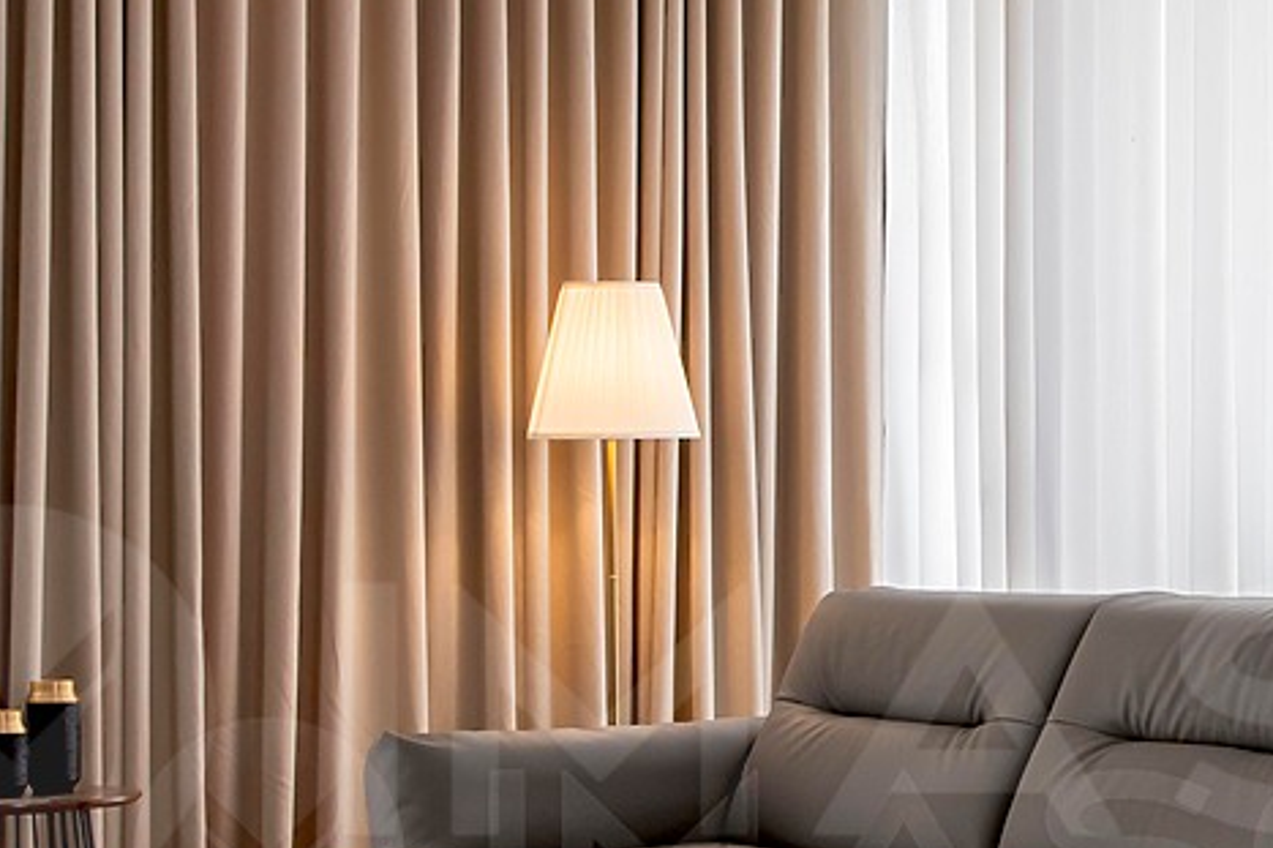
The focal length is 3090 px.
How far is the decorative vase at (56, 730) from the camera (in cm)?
630.4
